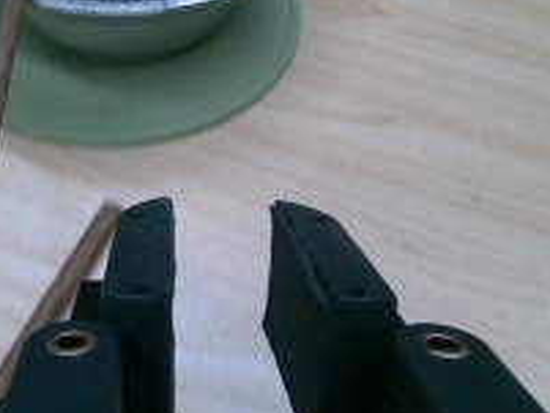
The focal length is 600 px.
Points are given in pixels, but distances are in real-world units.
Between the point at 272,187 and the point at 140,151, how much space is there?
0.048 m

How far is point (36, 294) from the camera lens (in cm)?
17.1

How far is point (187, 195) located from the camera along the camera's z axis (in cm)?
20.2

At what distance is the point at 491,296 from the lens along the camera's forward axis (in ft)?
0.648

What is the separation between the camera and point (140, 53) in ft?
0.715

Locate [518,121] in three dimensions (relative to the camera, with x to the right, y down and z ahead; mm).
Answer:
(91, -32, 247)

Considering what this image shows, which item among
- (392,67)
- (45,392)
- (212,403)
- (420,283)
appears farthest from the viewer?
(392,67)

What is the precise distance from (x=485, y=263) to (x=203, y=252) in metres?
0.091

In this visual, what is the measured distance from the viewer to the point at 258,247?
194mm

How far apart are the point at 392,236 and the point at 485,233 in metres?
0.032

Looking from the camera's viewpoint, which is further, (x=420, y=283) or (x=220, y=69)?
(x=220, y=69)

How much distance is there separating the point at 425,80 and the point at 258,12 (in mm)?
73

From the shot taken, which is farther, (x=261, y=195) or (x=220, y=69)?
(x=220, y=69)

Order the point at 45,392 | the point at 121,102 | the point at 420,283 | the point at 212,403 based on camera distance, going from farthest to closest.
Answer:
the point at 121,102
the point at 420,283
the point at 212,403
the point at 45,392

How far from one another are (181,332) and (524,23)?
212 mm

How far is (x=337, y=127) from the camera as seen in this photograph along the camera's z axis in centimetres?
23.1

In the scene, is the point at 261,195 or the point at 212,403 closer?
the point at 212,403

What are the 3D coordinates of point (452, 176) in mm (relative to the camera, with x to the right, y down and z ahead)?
(62, -10, 225)

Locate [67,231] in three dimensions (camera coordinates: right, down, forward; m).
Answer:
(-0.068, 0.008, 0.185)

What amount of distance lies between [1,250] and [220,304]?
7.2 cm

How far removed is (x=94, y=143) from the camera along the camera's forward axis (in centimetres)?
20.5

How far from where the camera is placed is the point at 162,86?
224 mm

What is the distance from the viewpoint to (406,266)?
0.653ft
